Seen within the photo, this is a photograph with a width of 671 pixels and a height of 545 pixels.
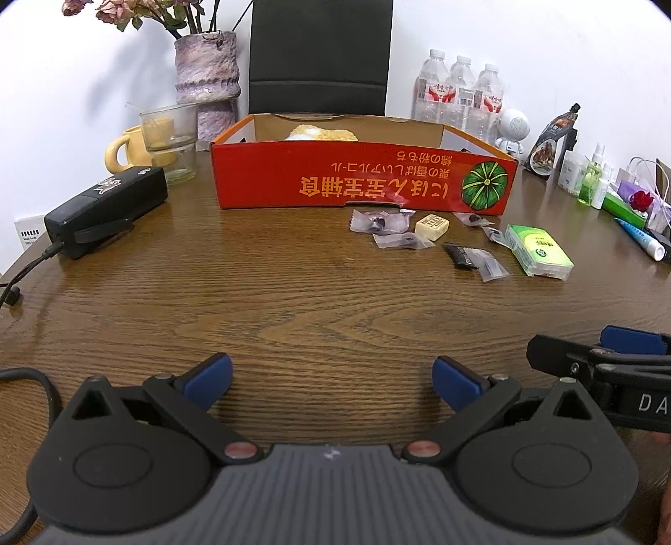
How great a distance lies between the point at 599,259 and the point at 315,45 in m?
0.560

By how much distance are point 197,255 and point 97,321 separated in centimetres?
9.9

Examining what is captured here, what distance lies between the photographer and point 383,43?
44.2 cm

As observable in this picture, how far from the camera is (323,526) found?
40 mm

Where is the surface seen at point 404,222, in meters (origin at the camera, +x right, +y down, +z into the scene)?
(0.064, -0.054, 0.279)

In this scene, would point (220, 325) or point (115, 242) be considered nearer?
point (220, 325)

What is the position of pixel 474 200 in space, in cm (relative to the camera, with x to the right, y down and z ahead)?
(15.8, -9.2, 32.0)

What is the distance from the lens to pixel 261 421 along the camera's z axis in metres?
0.135

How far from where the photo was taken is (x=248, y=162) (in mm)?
280

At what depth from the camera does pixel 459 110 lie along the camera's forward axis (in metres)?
0.579

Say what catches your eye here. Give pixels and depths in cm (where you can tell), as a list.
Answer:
- vase (208, 79): 46.1 cm
- red cardboard box (360, 180): 30.1 cm
- black power adapter (107, 209): 25.0 cm
- green tissue pack (538, 250): 23.8 cm
- glass (169, 140)
- black sachet (459, 255): 24.7 cm

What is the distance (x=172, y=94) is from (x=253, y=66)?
260 millimetres

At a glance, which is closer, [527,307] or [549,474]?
[549,474]

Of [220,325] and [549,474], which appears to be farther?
[220,325]

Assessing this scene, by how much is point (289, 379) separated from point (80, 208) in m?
0.262

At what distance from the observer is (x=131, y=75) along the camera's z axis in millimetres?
516

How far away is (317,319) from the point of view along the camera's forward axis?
19.2 cm

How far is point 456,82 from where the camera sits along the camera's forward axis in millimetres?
553
